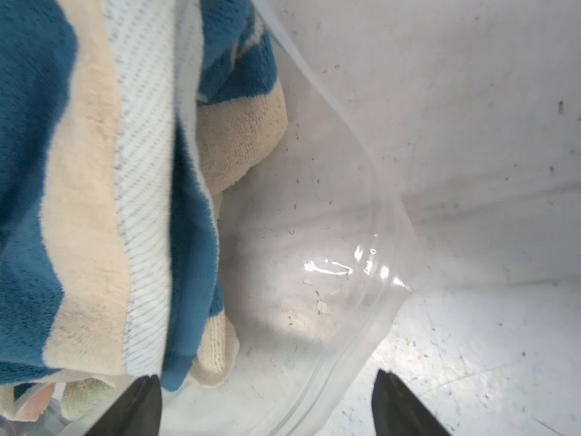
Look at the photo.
How much distance lies between the point at (273, 137) and the point at (338, 323), point to point?
A. 15 cm
B. 24 cm
C. 10 cm
D. 6 cm
Answer:
C. 10 cm
Give the 3D distance separating the point at (146, 341) and the point at (53, 226).
A. 8 cm
B. 5 cm
C. 14 cm
D. 3 cm
Answer:
B. 5 cm
What depth would a depth sensor at the camera report for the point at (325, 137)?
A. 17 cm
B. 10 cm
Answer:
A. 17 cm
Say which is nearer to the lens: the point at (53, 226) or the point at (337, 52).
A. the point at (337, 52)
B. the point at (53, 226)
Answer:
B. the point at (53, 226)
Of the two, the point at (146, 341) and the point at (310, 221), which one is farther back?
A. the point at (310, 221)
B. the point at (146, 341)
Answer:
A. the point at (310, 221)
If I'm looking through this camera, how far away is the point at (338, 323)?
A. 17 cm
B. 34 cm
C. 9 cm
Answer:
A. 17 cm
depth from camera for the point at (273, 137)
A. 16 cm
B. 10 cm
C. 26 cm
Answer:
A. 16 cm
